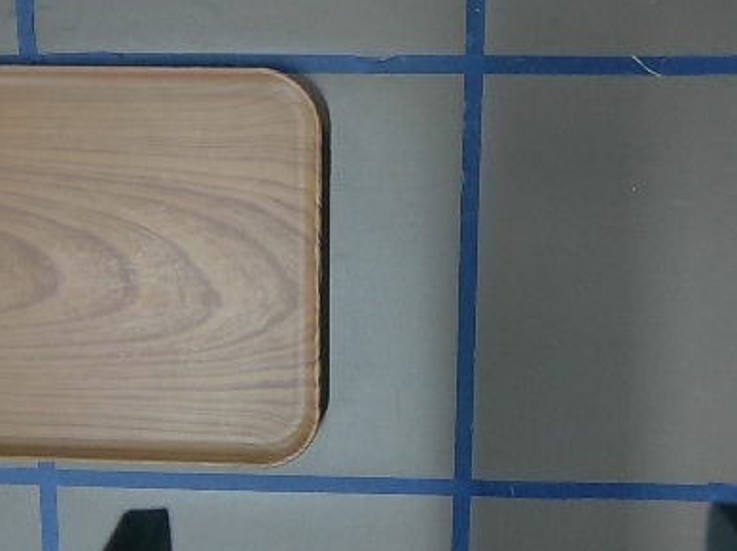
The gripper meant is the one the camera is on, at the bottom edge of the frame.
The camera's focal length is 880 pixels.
**Question:** How far away along the pointing direction is the tray @ [38, 262] from the gripper fingertips, in millimetres? No need to be exact. Answer in JSON.
**Answer:** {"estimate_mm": 334}

**Question:** Relative to the hand, does the tray @ [38, 262] fall on the left or right? Answer in JSON.
**Answer:** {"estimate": "left"}

